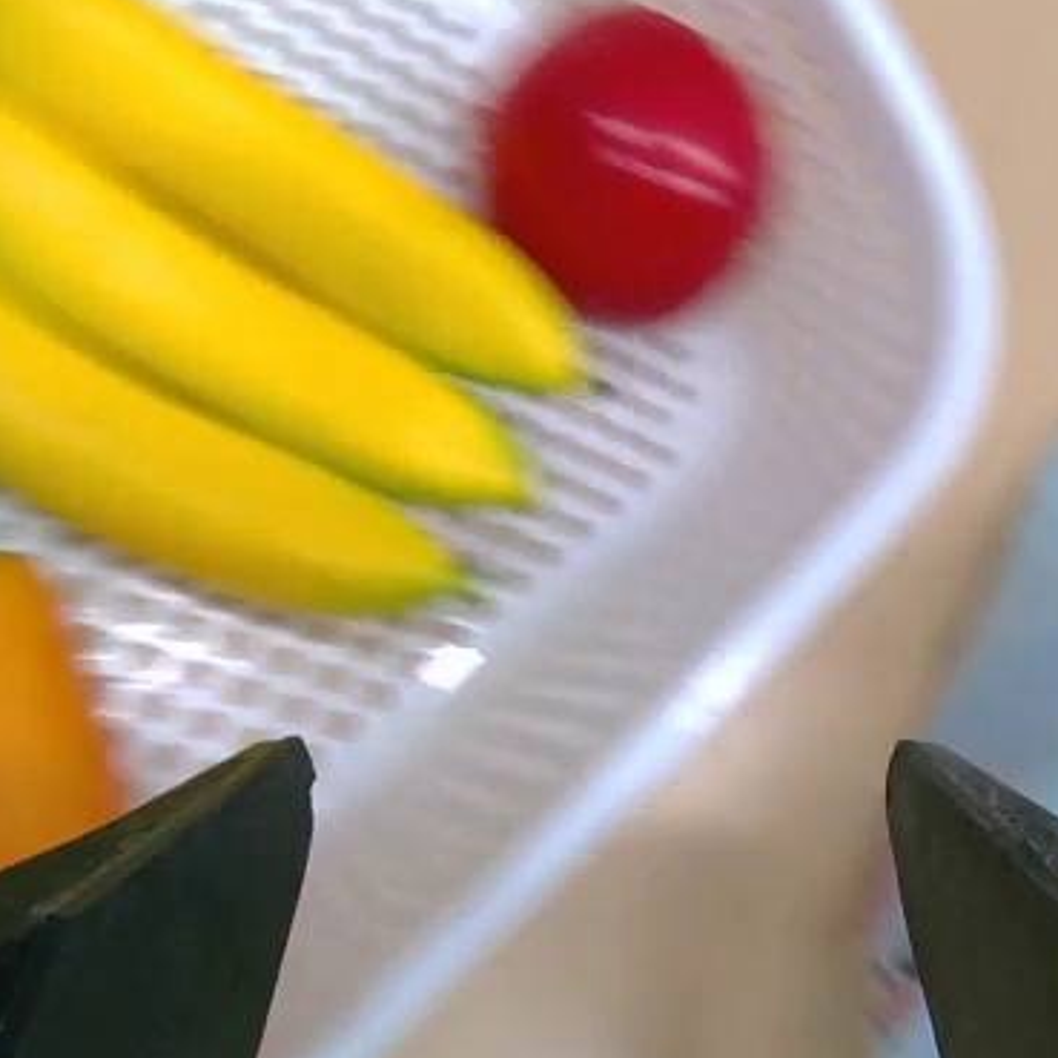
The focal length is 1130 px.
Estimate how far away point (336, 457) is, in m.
0.240
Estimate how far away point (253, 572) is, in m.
0.238
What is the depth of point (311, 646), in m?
0.281
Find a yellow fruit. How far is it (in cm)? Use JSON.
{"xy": [81, 50], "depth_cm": 22.4}
